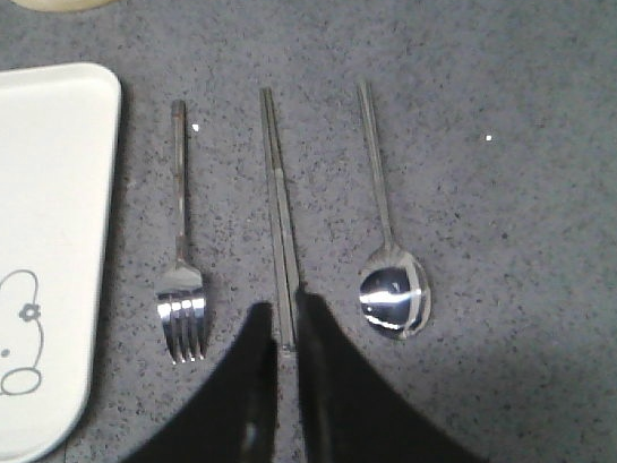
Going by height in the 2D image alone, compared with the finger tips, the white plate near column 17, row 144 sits higher.
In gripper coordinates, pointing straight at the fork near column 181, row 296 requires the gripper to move down.
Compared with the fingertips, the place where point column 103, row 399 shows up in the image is lower.
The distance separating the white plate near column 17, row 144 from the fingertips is 0.320 meters.
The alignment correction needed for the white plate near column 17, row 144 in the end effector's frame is 0.179 meters left and 0.034 meters down.
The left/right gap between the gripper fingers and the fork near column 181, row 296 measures 0.054 meters left.
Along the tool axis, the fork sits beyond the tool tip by 0.156 meters.
